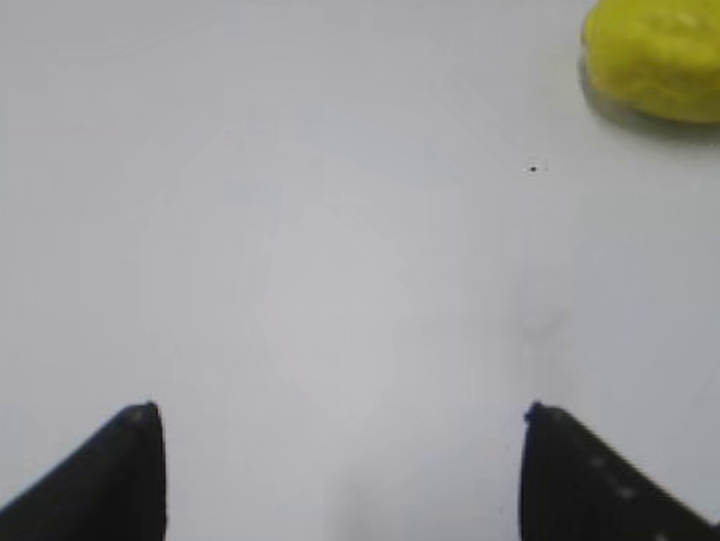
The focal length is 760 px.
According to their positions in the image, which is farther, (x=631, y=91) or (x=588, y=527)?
(x=631, y=91)

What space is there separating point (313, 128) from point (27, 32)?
0.507 ft

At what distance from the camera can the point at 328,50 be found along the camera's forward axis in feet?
1.22

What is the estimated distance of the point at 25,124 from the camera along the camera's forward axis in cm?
36.5

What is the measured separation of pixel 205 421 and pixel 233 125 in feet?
0.46

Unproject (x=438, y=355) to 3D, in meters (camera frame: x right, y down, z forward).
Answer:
(0.032, 0.035, 0.321)

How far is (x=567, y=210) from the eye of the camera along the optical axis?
1.119ft

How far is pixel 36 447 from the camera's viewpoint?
1.002 feet

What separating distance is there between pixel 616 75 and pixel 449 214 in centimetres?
8.8

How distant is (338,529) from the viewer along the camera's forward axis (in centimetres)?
29.4

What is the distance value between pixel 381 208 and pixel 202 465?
0.440 ft

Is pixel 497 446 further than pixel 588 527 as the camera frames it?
Yes

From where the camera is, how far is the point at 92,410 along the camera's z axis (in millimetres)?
310

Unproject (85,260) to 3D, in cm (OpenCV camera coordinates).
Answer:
(-12.3, -0.5, 33.9)

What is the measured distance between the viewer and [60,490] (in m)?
0.09

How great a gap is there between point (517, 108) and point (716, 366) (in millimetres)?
140

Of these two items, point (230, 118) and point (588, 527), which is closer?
point (588, 527)

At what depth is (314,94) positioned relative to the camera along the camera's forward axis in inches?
14.36

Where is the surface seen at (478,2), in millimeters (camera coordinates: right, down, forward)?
(58, -132, 379)

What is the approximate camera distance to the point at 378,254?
0.34 meters

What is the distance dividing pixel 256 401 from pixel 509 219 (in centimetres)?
13.5
